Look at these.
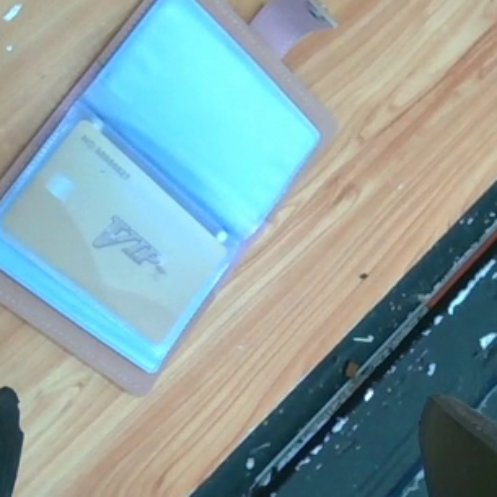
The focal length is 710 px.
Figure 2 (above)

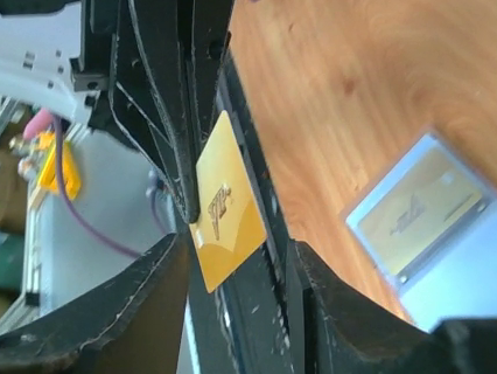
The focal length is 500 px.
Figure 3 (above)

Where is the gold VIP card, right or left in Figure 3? right
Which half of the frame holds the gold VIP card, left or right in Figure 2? left
